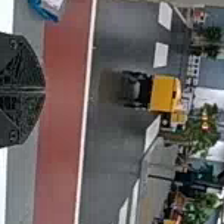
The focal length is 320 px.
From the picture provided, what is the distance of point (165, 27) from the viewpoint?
25.264 feet

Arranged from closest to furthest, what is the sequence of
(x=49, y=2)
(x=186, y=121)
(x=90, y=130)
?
1. (x=49, y=2)
2. (x=90, y=130)
3. (x=186, y=121)

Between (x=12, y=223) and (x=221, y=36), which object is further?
(x=221, y=36)

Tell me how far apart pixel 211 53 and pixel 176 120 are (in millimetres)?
7138

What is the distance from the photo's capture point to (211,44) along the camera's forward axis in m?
14.469

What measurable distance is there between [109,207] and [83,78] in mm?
2449

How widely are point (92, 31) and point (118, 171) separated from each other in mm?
2603

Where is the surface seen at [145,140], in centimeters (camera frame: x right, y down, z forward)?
(73.8, 61.5, 695.4)

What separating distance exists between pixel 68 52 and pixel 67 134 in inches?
28.86

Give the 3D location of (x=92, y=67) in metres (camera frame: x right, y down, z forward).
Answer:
(-0.190, -0.457, 3.245)

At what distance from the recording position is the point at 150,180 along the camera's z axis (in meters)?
8.112

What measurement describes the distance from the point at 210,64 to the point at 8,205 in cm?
1396.8

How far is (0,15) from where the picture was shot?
0.544 meters

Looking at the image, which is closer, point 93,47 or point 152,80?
point 93,47

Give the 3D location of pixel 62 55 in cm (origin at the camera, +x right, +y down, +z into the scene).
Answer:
(-38.4, -45.5, 258.3)

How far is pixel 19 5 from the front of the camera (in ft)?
6.340

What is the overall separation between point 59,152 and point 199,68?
13.205 m

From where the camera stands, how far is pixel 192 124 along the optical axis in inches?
376.01

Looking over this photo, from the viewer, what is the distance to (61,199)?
2987mm

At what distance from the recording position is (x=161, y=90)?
15.757 ft

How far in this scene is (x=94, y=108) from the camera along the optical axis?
3.536 meters

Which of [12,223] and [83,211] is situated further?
[83,211]

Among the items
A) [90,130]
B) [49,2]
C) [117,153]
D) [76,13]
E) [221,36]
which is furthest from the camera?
[221,36]
